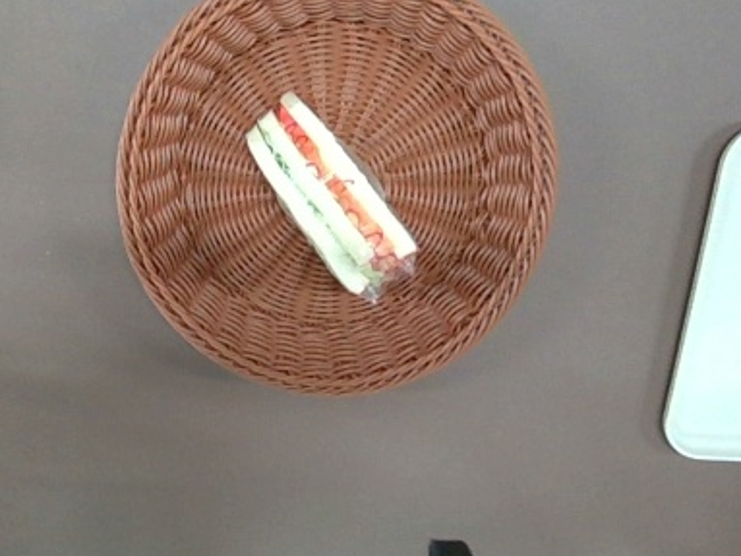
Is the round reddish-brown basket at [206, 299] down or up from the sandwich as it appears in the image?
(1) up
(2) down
2
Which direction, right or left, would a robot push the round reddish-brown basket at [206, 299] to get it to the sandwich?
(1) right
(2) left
1
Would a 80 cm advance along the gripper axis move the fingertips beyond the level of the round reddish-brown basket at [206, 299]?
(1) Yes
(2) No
1
